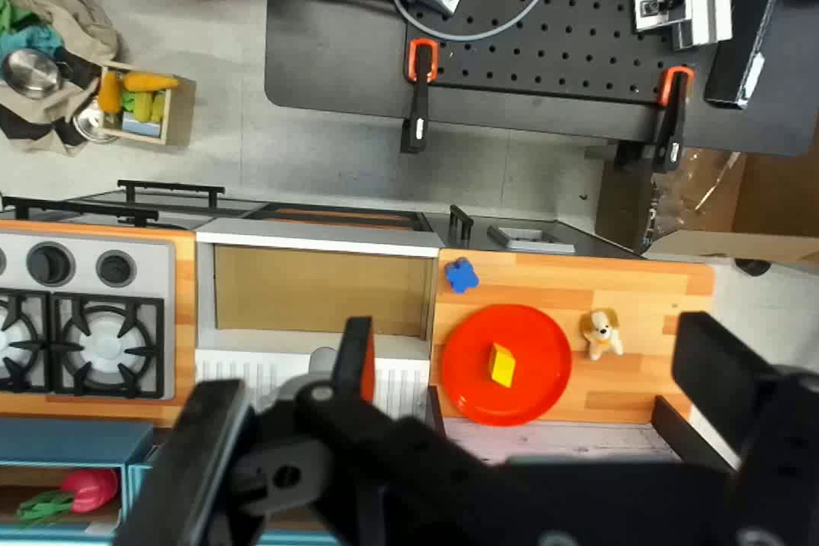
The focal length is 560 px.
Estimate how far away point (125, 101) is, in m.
1.11
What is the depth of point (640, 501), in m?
0.09
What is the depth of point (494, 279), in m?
0.75
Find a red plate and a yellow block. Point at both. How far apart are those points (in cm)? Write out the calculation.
Red plate: pixel (514, 327), depth: about 76.7 cm
Yellow block: pixel (501, 357), depth: about 73.5 cm
Gap in the image plane: about 4.3 cm
Depth gap = 76.7 - 73.5 = 3.2 cm
Distance = sqrt(gap in the image plane^2 + depth gap^2) = sqrt(4.3^2 + 3.2^2) = 5.4 cm
